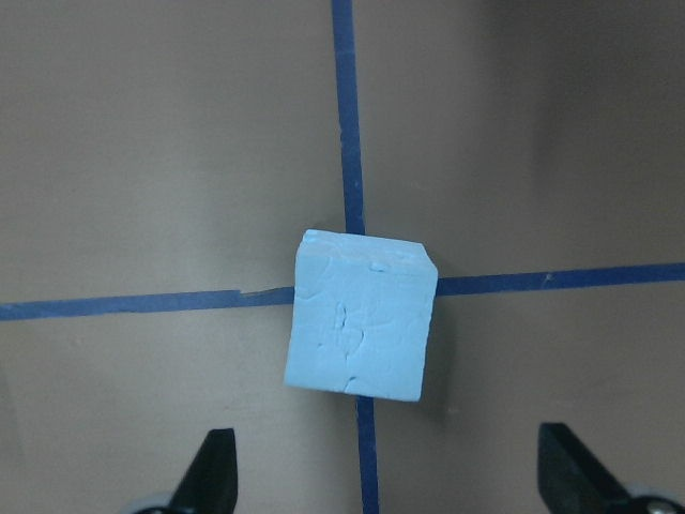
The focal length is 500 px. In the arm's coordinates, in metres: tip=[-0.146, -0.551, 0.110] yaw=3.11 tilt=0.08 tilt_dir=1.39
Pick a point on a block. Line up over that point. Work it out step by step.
Block: at (365, 289)
Going straight down, the gripper lands at: (376, 370)
Offset right in the picture ≈ -0.004 m
Offset up in the picture ≈ 0.036 m
Picture right, in the arm's axes = (cos(yaw), sin(yaw)) = (cos(3.11), sin(3.11)) = (-1.000, 0.032)
Picture up, in the arm's axes = (-sin(yaw), cos(yaw)) = (-0.032, -1.000)
Move = offset right * picture right + offset up * picture up = -0.004 * (-1.000, 0.032) + 0.036 * (-0.032, -1.000) = (0.003, -0.036) m
Target = tip + move = (-0.146, -0.551) + (0.003, -0.036) = (-0.143, -0.587) m
Length of the move = sqrt(0.003^2 + (-0.036)^2) = 0.036 m
Lined up before moving (within 0.02 m)? 0.036 >= 0.02, so no
